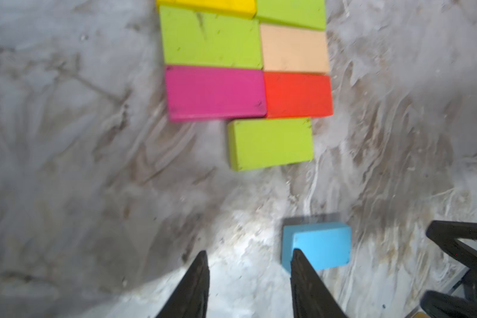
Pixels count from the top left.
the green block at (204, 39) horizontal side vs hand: left
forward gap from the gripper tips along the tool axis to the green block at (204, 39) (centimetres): 7
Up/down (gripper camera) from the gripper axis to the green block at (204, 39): up
